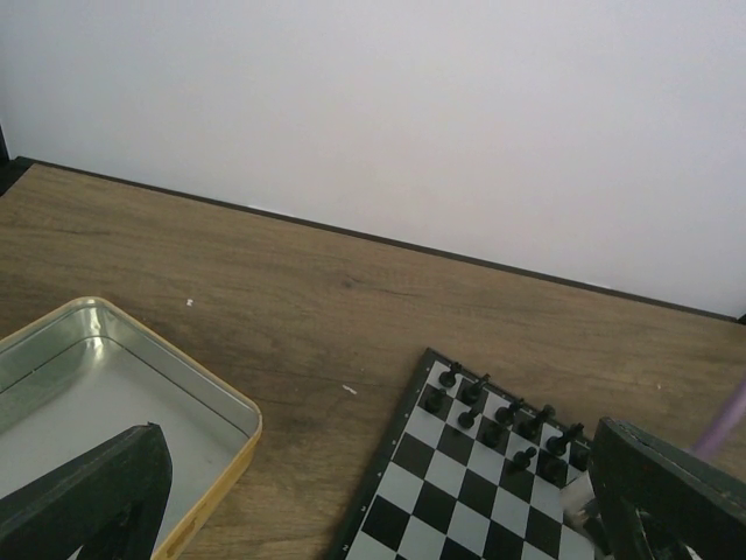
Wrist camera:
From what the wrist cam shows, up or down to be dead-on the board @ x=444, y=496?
down
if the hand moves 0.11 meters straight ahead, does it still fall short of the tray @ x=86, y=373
yes
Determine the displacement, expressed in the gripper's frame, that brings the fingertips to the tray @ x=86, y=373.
left: 0.243 meters / down: 0.155 meters / forward: 0.238 meters
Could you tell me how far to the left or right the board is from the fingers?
right: 0.055 meters
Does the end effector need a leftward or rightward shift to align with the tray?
left
